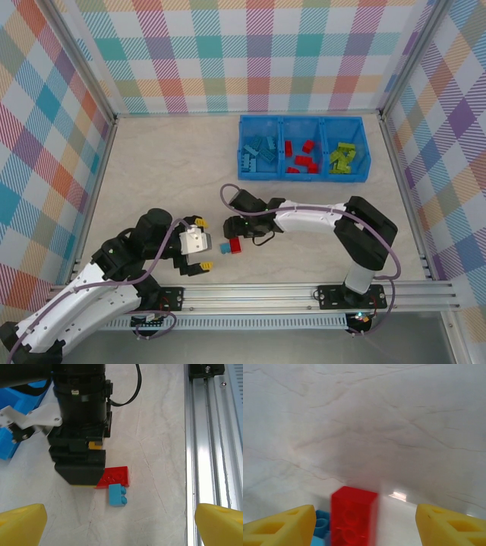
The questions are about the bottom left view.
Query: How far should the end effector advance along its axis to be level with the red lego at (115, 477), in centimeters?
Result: 14.2 cm.
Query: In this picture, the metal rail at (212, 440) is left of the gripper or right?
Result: Right.
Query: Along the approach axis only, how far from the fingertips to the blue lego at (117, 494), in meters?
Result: 0.111 m.
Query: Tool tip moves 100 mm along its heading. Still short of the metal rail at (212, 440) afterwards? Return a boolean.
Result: True
